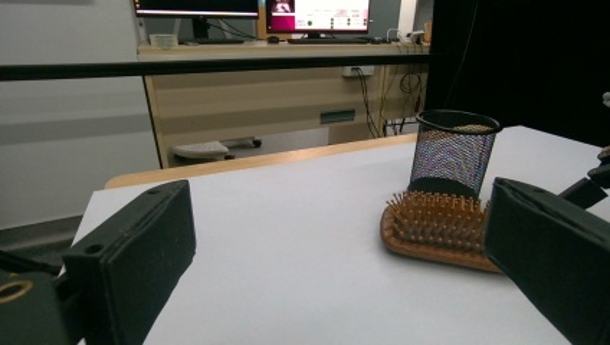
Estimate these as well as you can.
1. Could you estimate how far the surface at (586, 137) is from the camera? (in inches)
Depth: 47.5 in.
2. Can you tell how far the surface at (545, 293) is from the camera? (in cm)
Roughly 7.0 cm from the viewpoint.
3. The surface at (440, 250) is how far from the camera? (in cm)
It's 26.8 cm away.
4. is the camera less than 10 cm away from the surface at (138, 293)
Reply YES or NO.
YES.
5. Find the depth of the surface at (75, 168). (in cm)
It's about 126.6 cm away.
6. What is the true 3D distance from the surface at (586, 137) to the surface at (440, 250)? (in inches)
Close to 53.9 in.
